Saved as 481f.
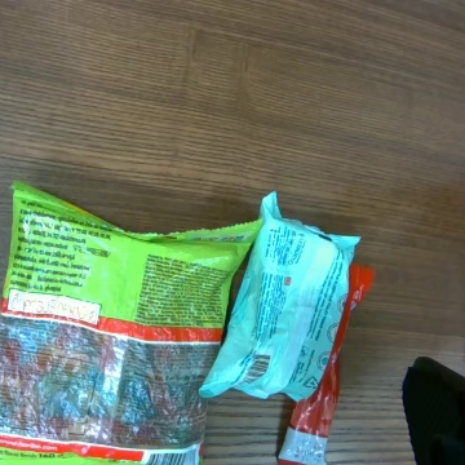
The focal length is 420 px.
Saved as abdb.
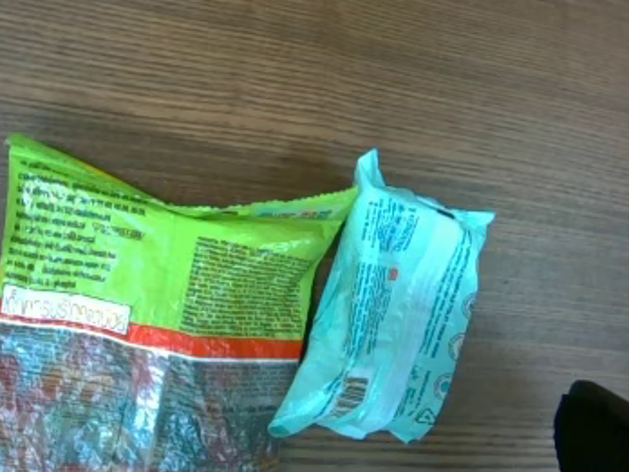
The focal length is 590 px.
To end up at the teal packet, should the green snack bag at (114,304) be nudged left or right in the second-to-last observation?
right

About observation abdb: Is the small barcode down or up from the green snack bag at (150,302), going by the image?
down

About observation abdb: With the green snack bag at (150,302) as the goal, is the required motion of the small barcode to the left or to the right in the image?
left

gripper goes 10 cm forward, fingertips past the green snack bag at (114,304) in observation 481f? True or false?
false

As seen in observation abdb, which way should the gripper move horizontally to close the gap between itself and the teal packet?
right

